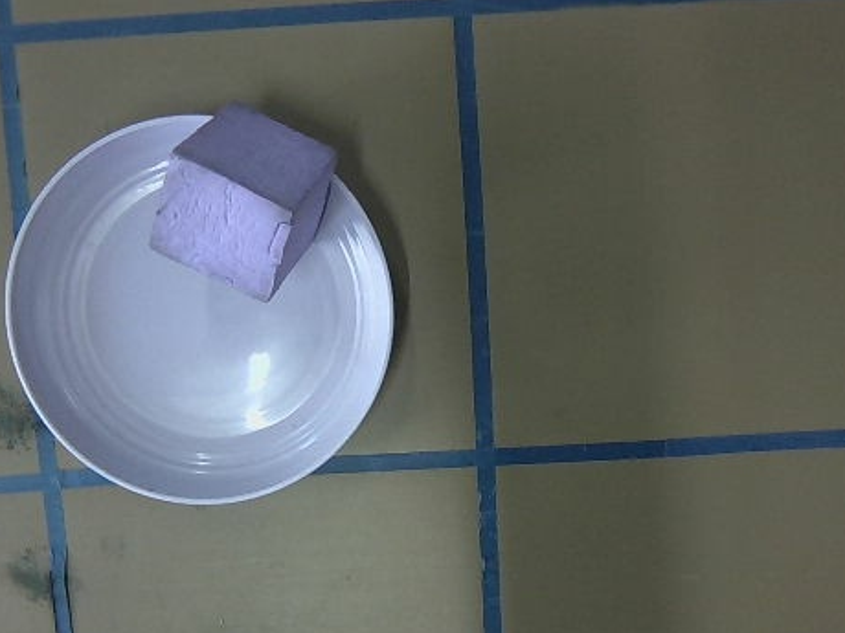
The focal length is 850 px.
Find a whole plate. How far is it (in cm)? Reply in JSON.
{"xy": [197, 391], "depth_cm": 45.8}
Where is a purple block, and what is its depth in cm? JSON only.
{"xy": [245, 189], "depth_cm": 36.4}
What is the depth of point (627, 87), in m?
0.440
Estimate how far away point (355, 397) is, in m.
0.441
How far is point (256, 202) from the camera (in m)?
0.366
